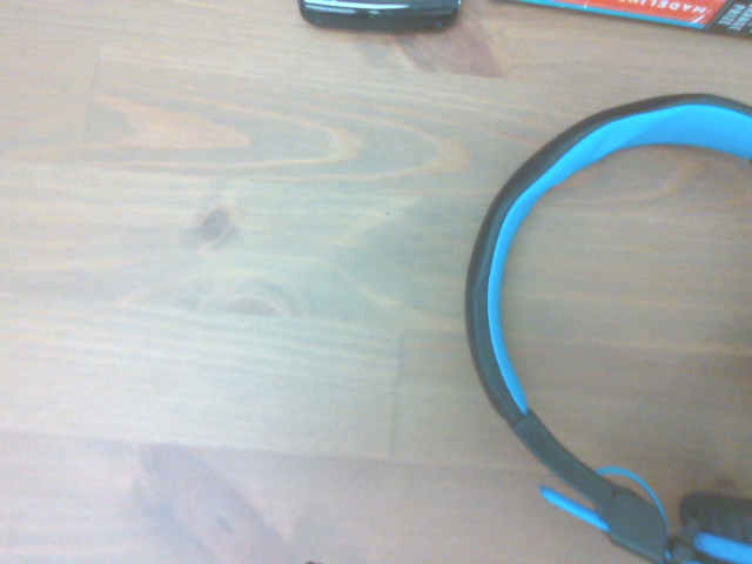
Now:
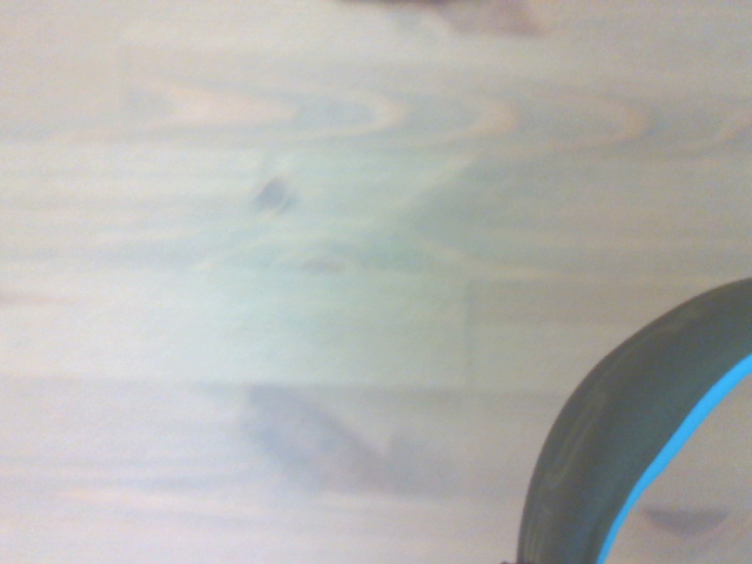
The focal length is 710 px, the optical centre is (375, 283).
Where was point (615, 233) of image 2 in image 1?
[559, 286]
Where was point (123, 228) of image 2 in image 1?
[53, 254]
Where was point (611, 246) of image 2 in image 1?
[555, 299]
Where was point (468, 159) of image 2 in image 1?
[412, 203]
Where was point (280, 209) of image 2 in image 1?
[217, 243]
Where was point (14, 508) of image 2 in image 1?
out of view
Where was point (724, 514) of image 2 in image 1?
out of view
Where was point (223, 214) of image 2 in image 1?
[158, 245]
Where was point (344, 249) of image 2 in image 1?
[281, 288]
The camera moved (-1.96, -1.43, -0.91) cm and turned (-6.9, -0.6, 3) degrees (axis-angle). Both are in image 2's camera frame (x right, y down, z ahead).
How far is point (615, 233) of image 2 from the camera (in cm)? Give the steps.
Match in image 1: (559, 286)
Lens distortion: small
With the camera's turn undone = (559, 286) rotated by (6.9, 0.6, -3) degrees = (566, 190)
Parallax in x = 566 − 615 = -49 px
Pixels from centre = 566 − 375 = 191 px
Depth = (focal length × move right − pixels from centre × move ahead) / parallax = (710 × (-1.96) − 191 × (-0.91)) / (-49) = (-1391.6 − (-173.81)) / (-49) = -1217.79 / (-49) = 24.9 cm
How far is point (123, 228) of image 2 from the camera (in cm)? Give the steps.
Match in image 1: (53, 254)
Lens distortion: small
With the camera's turn undone = (53, 254) rotated by (6.9, 0.6, -3) degrees = (55, 185)
Parallax in x = 55 − 123 = -68 px
Pixels from centre = 55 − 375 = -320 px
Depth = (focal length × move right − pixels from centre × move ahead) / parallax = (710 × (-1.96) − (-320) × (-0.91)) / (-68) = (-1391.6 − 291.2) / (-68) = -1682.8 / (-68) = 24.7 cm
